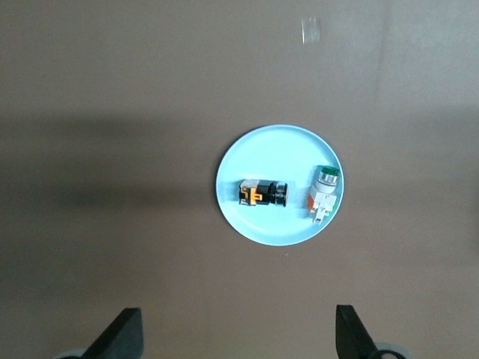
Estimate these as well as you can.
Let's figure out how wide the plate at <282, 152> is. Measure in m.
approximately 0.184 metres
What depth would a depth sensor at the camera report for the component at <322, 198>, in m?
approximately 0.460 metres
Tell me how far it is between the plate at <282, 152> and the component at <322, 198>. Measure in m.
approximately 0.086 metres
